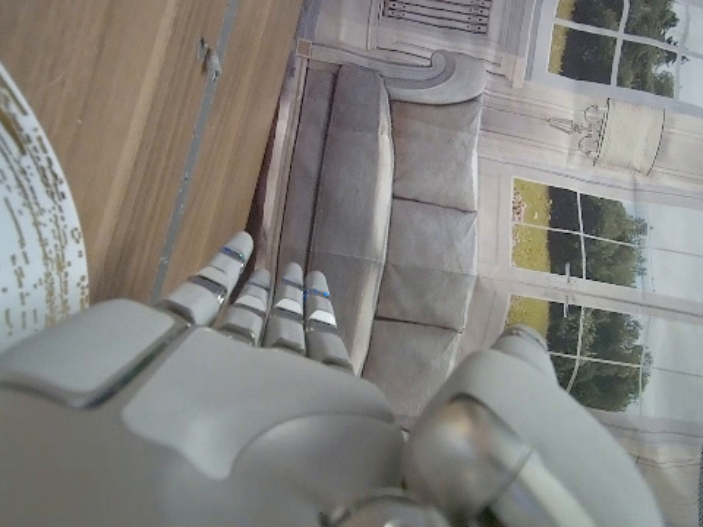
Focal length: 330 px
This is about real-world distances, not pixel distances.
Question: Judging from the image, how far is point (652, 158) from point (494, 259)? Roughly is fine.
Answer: around 15 in

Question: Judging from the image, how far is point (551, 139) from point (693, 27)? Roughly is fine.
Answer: around 13 in

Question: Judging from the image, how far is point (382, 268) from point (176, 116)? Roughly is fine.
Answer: around 14 in

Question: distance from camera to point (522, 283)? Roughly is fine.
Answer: around 21 in

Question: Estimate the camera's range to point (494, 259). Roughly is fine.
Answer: around 21 in

